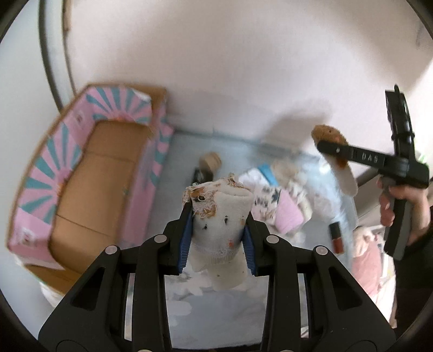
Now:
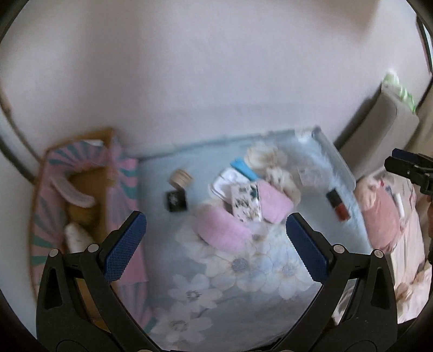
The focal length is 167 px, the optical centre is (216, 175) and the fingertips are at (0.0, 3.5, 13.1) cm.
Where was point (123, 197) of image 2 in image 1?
[152, 158]
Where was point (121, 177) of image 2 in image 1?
[157, 140]
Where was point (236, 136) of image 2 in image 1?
[269, 144]
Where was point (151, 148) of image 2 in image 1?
[191, 124]
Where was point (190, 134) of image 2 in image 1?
[231, 125]
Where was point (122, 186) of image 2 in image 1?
[154, 148]
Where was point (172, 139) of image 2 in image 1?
[213, 123]
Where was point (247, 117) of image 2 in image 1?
[284, 130]
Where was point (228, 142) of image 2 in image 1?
[260, 146]
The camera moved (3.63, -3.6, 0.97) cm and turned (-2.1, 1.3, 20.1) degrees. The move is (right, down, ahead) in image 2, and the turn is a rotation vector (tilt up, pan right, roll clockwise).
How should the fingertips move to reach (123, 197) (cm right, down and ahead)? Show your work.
In image 1: (152, 158)
Lens distortion: too large to triangulate
Depth ≈ 24.1 cm
Right of the camera ≈ -15.2 cm
Down from the camera ≈ 3.6 cm
Offset = (right, down, depth) - fingertips = (-15.2, 3.6, 24.1) - (0.0, 3.5, 13.1) = (-15.2, 0.1, 11.0) cm
Between the fingers? no
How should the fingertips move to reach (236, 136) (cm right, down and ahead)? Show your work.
In image 1: (269, 144)
Lens distortion: too large to triangulate
Depth ≈ 34.5 cm
Right of the camera ≈ 4.2 cm
Down from the camera ≈ -8.2 cm
Offset = (right, down, depth) - fingertips = (4.2, -8.2, 34.5) - (0.0, 3.5, 13.1) = (4.2, -11.7, 21.4) cm
Between the fingers? no
